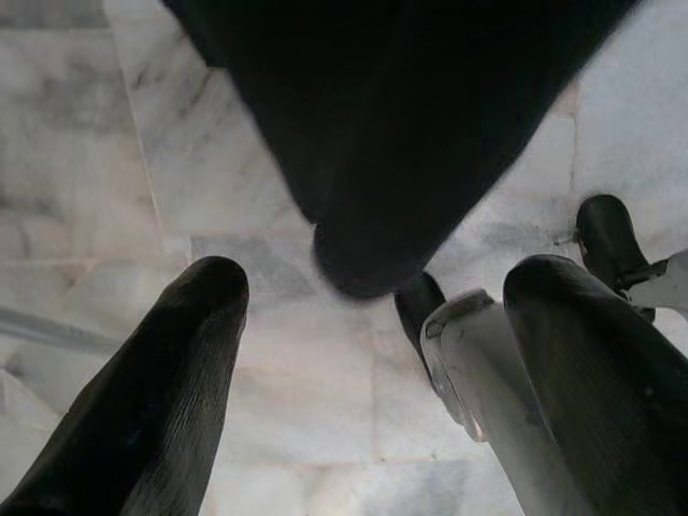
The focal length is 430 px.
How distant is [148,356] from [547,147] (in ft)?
2.107

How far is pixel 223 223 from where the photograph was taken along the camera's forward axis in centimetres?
62.6

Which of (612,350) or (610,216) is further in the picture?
(610,216)

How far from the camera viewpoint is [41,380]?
0.657 m

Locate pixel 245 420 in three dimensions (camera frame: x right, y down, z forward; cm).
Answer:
(-15.7, 24.1, 65.6)

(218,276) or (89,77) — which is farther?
(89,77)

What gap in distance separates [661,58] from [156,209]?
73.6 centimetres

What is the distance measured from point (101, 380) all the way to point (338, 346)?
0.587 metres

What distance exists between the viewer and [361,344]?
2.091 feet

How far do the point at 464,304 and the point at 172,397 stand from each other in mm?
324

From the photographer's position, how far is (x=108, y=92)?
0.609m

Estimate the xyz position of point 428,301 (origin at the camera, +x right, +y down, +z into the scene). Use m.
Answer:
(0.107, 0.053, 0.583)

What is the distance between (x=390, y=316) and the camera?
0.632 m

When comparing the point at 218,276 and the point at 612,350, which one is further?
the point at 218,276

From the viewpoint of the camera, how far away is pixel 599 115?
595 millimetres

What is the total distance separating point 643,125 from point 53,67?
2.743 feet

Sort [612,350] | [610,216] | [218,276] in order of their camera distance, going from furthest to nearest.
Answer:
1. [610,216]
2. [218,276]
3. [612,350]

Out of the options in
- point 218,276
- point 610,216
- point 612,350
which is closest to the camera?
point 612,350

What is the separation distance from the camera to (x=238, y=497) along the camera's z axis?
67.2 centimetres

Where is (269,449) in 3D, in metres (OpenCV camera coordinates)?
(-0.122, 0.288, 0.661)

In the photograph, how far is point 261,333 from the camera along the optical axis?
2.104 ft

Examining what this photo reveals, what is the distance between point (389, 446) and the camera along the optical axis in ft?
2.150

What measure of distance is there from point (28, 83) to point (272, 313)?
482 mm
